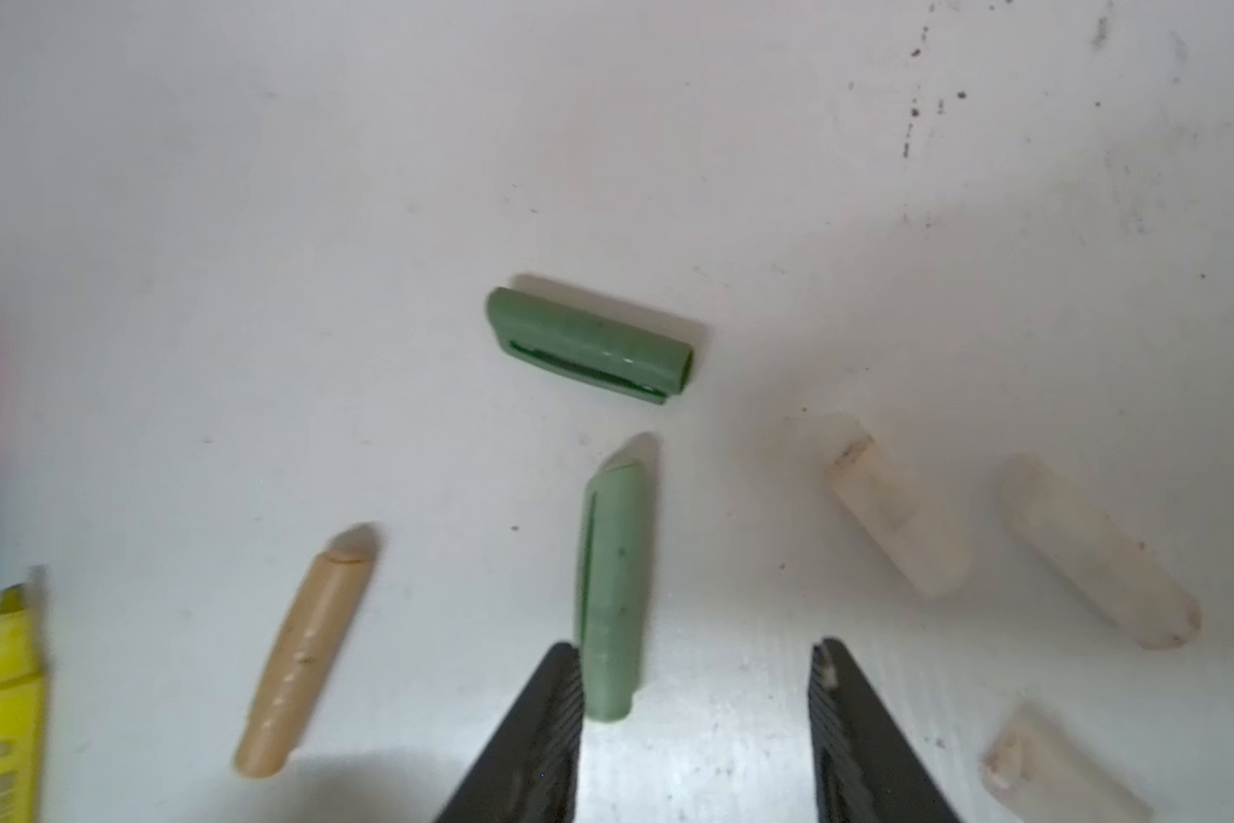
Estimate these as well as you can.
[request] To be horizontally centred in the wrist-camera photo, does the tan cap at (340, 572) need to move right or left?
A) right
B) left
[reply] A)
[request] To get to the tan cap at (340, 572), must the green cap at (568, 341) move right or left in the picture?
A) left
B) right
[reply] A)
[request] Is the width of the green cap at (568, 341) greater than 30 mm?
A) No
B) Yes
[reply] A)
